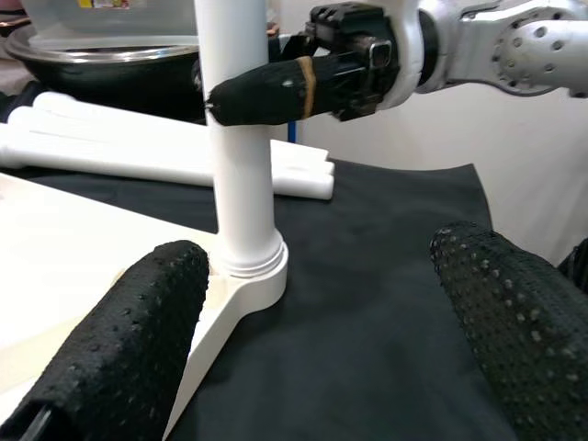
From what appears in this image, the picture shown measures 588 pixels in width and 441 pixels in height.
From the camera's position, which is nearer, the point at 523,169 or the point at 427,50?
the point at 427,50

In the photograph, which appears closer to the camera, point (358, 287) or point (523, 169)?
point (358, 287)

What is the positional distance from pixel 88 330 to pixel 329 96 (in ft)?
0.57

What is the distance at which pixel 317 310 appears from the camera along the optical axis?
30.1 centimetres

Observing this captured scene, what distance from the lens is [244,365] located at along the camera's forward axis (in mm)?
261

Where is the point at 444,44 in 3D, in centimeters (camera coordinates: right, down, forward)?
(10.1, -11.5, 24.6)

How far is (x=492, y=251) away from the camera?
3.18 inches

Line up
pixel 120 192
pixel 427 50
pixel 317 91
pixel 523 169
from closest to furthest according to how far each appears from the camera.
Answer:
pixel 317 91 < pixel 427 50 < pixel 120 192 < pixel 523 169

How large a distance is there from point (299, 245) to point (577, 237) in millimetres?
871

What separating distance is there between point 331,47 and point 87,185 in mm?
340

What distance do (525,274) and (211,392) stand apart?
22.2cm

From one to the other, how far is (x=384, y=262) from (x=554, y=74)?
0.626 ft

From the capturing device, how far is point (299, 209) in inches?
16.30

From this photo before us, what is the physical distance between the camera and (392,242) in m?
0.37

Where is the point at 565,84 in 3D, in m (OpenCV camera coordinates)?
(0.181, -0.088, 0.244)

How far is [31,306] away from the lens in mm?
284

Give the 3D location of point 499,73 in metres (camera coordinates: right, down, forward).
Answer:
(0.144, -0.101, 0.257)

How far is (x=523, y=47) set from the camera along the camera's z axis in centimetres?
24.0

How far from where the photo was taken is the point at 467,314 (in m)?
0.08

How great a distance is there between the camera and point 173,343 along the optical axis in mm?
75

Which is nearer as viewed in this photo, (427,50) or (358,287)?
(427,50)

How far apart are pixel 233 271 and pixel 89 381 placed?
0.733 ft

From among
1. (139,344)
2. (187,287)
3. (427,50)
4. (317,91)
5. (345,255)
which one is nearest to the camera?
(139,344)
